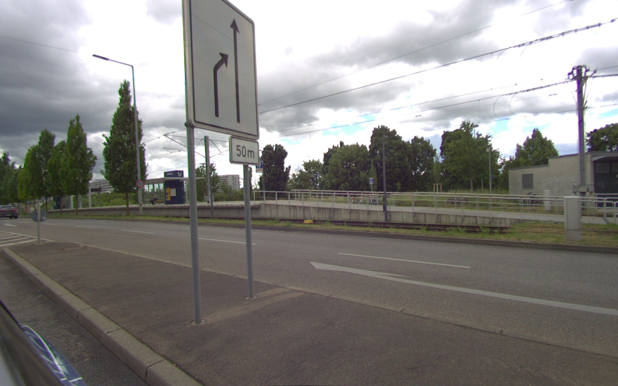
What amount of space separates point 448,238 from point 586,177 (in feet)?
50.8

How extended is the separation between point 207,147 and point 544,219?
26.8m

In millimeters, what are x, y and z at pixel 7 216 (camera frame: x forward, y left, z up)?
(35066, 32371, -2652)

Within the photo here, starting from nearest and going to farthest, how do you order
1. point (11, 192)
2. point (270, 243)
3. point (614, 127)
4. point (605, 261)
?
point (605, 261)
point (270, 243)
point (614, 127)
point (11, 192)

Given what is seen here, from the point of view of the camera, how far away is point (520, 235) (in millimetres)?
10061

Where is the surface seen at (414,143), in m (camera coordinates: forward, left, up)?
(45.44, -15.56, 6.65)

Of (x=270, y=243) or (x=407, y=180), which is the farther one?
(x=407, y=180)

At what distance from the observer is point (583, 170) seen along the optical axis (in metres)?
18.9

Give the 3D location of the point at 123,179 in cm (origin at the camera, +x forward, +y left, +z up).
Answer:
(2512, 1413, 93)

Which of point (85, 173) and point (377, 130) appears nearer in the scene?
point (85, 173)

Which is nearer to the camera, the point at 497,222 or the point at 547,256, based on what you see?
the point at 547,256

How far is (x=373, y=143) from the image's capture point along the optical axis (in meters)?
44.9

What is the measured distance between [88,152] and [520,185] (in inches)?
1667

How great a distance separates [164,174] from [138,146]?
1019 cm

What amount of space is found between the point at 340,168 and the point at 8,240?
114ft

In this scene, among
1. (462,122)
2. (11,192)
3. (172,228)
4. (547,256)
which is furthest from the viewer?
(11,192)

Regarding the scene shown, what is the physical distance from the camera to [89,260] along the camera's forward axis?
7192 millimetres

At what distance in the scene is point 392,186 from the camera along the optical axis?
149ft

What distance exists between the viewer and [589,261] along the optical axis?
6.61m

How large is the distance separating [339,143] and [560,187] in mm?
30898

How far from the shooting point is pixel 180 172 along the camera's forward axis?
3461 centimetres

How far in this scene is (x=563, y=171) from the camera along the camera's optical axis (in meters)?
24.7

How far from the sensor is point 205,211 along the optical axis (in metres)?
28.5
